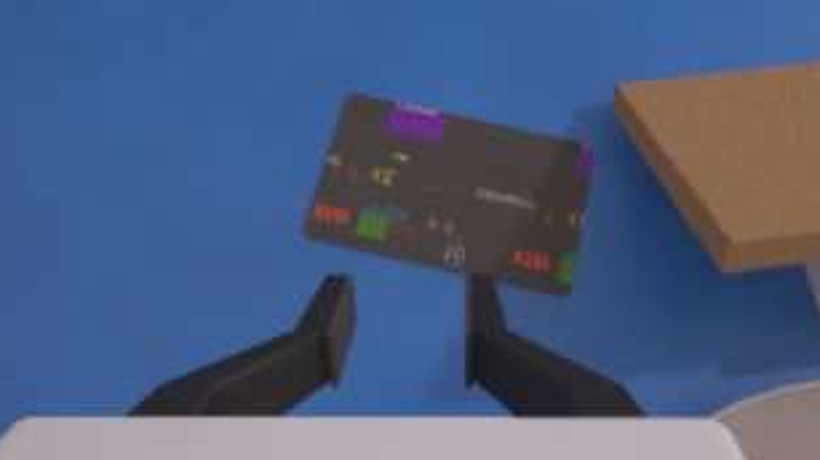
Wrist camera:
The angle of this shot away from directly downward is 20°.
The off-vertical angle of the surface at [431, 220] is 90°.
